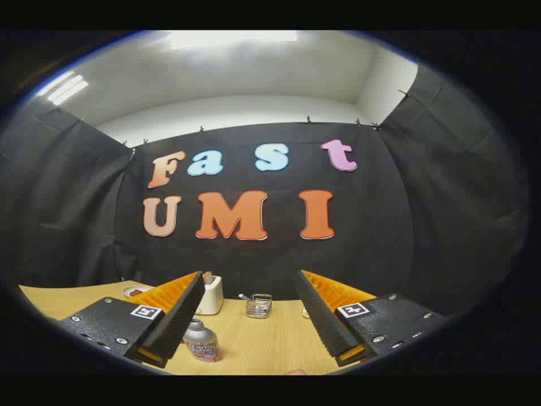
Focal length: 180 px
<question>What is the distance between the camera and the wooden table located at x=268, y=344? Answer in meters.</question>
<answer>It's about 0.394 m away.</answer>
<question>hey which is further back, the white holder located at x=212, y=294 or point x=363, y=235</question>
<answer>Point x=363, y=235 is the more distant one.</answer>
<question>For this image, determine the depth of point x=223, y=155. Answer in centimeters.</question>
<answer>Roughly 105.3 cm.</answer>
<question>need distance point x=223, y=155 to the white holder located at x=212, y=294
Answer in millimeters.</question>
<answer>Somewhere around 867 mm.</answer>
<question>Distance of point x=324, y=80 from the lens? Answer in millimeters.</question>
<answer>Depth: 1784 mm.</answer>
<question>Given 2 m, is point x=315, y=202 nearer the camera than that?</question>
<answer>Yes</answer>
